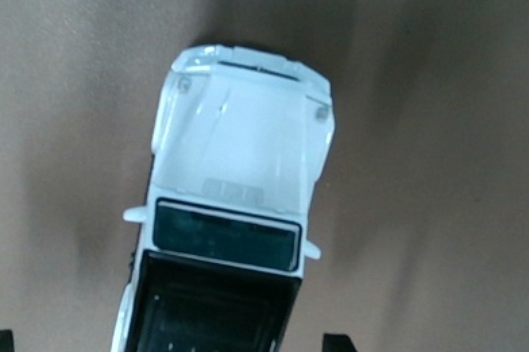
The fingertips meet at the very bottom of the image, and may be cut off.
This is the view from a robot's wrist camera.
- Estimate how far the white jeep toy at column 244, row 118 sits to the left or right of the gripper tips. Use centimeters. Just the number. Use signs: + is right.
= +2.1
